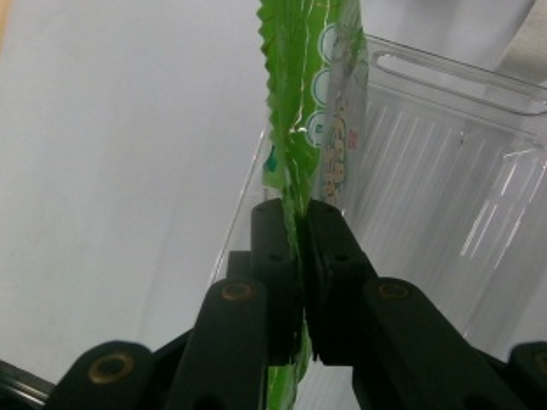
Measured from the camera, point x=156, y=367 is 5.9 centimeters away.
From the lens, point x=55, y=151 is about 28.8 centimeters away.
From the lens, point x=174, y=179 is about 27.4 centimeters away.
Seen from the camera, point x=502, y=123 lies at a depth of 23.7 centimeters.
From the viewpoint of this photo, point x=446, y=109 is 24.0 centimeters away.
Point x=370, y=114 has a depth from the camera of 24.7 centimeters.
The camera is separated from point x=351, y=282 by 7.6 centimeters.
